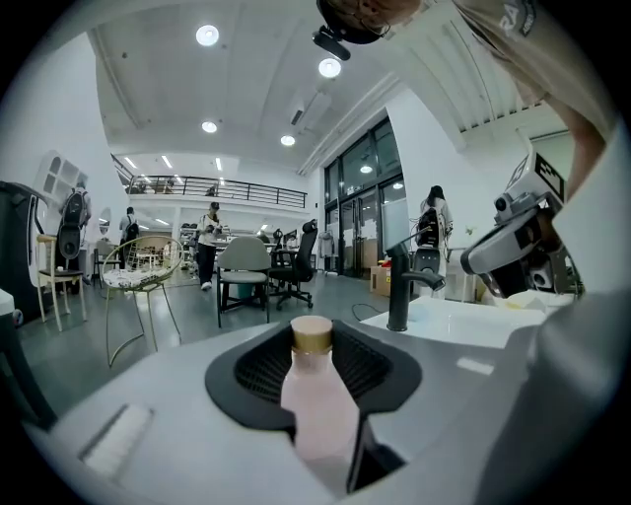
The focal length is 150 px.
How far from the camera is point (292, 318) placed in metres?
1.45

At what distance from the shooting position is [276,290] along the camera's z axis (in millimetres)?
2493

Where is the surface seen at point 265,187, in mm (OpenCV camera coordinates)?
(-2007, -2655, 5802)

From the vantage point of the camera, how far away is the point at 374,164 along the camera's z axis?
3815 mm

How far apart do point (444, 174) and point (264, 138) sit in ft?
20.29

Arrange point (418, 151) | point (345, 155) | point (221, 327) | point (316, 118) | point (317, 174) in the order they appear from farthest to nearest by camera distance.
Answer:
point (317, 174) → point (345, 155) → point (316, 118) → point (418, 151) → point (221, 327)

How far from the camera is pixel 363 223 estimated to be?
429.6 centimetres

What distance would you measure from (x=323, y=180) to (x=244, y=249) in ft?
18.51

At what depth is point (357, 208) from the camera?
442.5 centimetres

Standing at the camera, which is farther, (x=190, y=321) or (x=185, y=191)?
(x=185, y=191)

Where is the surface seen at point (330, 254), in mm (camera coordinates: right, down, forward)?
(606, 133, 5266)

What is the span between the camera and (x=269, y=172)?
5.98 metres

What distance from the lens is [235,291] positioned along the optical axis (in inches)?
82.22

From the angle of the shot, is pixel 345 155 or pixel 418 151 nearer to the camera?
pixel 418 151

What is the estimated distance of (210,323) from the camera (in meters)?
1.15

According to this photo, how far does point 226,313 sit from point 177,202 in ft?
16.09

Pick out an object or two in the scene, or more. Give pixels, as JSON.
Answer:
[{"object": "bottle", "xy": [316, 396]}]

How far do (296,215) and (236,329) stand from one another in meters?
5.53
